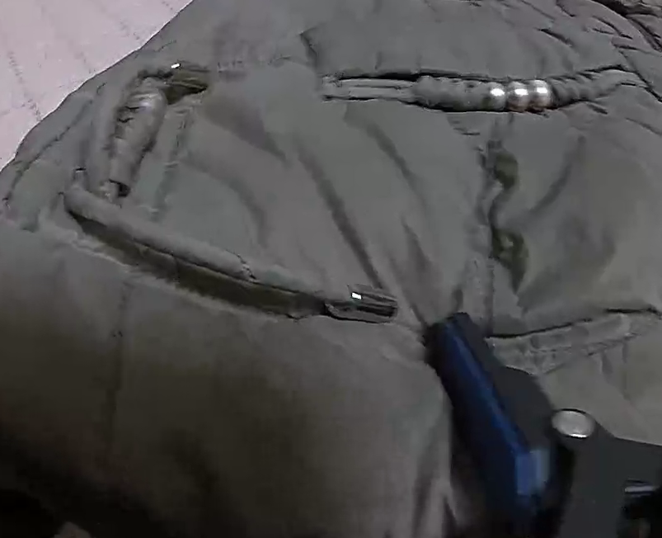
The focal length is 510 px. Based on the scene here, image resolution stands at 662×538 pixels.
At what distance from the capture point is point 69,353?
0.074 meters

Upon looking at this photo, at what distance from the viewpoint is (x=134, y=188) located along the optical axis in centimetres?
11.3

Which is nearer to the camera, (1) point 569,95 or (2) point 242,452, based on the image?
(2) point 242,452

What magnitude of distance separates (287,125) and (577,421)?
10.4 centimetres

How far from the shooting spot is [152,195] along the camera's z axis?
113mm

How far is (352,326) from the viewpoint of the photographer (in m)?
0.104

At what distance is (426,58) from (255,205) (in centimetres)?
9.7

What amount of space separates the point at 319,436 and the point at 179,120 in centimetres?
9.5

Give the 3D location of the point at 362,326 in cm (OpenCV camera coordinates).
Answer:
(0.6, 1.2, 10.4)

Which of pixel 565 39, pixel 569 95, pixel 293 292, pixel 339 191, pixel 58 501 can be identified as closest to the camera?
pixel 58 501

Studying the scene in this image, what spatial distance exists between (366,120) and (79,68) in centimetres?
15.8

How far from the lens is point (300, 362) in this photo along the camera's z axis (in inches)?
3.30

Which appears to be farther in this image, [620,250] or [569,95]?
[569,95]

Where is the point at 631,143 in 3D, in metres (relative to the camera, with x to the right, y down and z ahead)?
(0.099, -0.037, 0.141)

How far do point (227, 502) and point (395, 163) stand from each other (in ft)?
0.316

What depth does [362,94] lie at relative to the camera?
0.157 metres

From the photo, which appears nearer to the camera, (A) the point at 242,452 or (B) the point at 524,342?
(A) the point at 242,452

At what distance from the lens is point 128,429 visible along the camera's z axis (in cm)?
7.2

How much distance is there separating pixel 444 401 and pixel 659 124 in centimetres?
13.6

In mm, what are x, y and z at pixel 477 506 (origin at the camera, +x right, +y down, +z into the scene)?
(25, 40, 76)

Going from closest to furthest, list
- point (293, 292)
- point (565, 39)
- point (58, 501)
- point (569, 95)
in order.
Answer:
point (58, 501) → point (293, 292) → point (569, 95) → point (565, 39)

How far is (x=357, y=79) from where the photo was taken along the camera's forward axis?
0.162 m

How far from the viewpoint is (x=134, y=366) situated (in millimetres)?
77
